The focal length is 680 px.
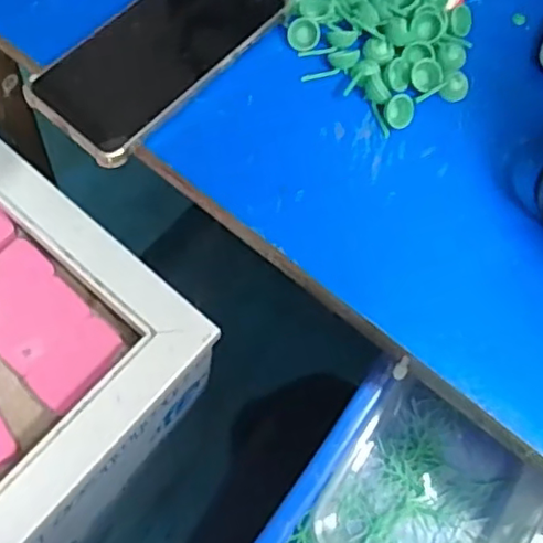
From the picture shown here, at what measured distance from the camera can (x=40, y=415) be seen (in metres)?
0.500

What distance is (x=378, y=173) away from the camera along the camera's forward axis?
0.402 metres

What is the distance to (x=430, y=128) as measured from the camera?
0.417 m

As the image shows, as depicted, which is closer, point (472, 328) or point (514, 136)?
point (472, 328)

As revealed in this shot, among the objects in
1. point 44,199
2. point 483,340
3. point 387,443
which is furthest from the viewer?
point 44,199

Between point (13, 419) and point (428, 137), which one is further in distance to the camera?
point (13, 419)

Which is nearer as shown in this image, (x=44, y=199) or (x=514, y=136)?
(x=514, y=136)

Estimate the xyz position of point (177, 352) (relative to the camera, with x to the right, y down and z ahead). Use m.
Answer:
(-0.068, 0.057, 0.486)

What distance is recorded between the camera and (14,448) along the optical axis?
480 millimetres

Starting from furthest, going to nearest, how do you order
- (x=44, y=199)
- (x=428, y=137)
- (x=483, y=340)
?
(x=44, y=199) > (x=428, y=137) > (x=483, y=340)

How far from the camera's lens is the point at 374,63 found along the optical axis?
423 millimetres

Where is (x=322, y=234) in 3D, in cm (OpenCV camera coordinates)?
(2.8, -2.1, 38.3)

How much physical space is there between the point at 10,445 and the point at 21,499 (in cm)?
5.3

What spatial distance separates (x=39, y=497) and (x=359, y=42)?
1.180 ft

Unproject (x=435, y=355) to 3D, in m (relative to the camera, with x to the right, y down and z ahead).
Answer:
(0.083, 0.043, 0.363)

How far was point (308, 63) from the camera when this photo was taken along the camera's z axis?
1.396 ft

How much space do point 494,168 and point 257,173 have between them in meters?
0.141

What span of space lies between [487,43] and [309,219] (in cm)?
17.4

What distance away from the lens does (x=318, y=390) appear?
24.39 inches

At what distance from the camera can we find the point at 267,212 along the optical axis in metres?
0.383

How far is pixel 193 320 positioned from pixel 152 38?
0.840 feet

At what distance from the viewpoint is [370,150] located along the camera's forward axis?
0.408 m

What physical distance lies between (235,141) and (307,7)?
109mm
